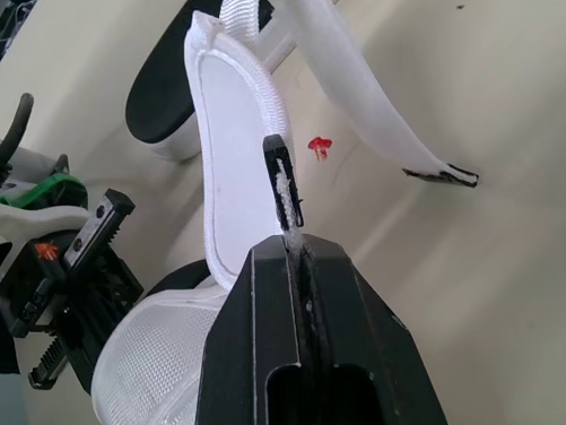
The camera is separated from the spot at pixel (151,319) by 16.8 cm.
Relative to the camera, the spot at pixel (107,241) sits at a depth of 22.2 cm.
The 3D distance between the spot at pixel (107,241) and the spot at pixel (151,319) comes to 7.1 cm.
